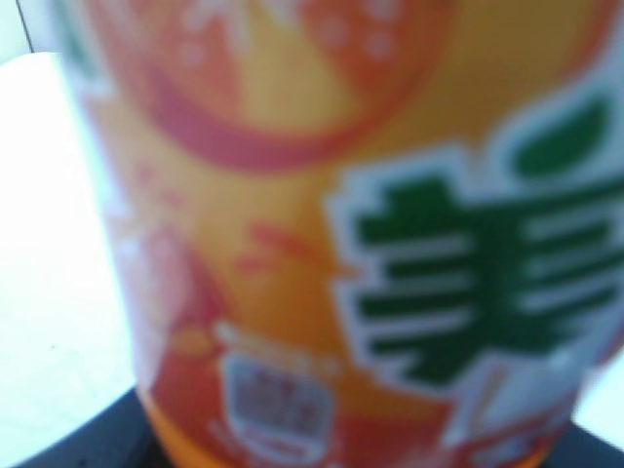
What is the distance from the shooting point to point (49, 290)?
0.882 ft

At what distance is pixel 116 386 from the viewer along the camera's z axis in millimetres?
218

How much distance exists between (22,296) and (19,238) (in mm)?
59

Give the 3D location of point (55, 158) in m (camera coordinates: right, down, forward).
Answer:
(-0.205, -0.048, 0.386)

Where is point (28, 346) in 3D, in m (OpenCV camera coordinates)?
(-0.138, 0.063, 0.236)

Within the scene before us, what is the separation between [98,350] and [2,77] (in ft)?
1.43

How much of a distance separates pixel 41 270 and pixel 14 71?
0.37 meters

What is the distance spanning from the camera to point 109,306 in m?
0.26

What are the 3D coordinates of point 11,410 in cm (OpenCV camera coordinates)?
(-12.8, 8.2, 20.6)

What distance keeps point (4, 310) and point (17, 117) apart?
0.26 m

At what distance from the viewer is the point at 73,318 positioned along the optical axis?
251 millimetres

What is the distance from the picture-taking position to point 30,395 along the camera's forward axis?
0.698ft

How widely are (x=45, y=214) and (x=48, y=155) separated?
8.5 centimetres

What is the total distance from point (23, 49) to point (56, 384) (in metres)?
0.53

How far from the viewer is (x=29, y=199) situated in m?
0.34

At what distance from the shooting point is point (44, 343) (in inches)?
9.35

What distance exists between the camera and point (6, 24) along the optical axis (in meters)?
0.57

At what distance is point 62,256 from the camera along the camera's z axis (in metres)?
0.29
